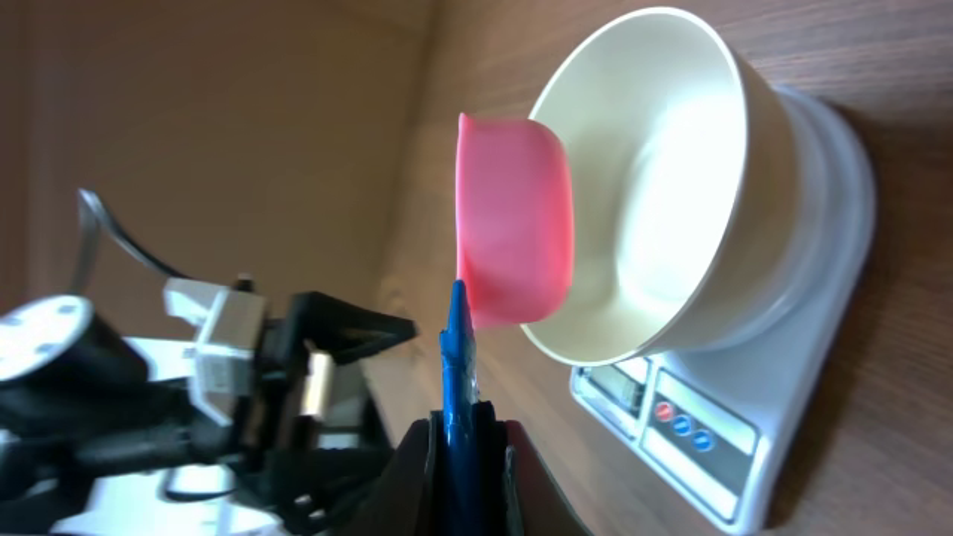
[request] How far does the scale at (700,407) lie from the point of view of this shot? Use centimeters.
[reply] 25.2 cm
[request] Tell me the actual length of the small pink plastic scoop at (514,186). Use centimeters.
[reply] 6.1 cm
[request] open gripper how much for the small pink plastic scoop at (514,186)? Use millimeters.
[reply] 34 mm
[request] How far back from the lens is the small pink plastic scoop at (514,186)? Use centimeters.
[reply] 13.5 cm
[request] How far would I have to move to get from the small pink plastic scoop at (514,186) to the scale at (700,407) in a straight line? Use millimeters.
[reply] 186 mm
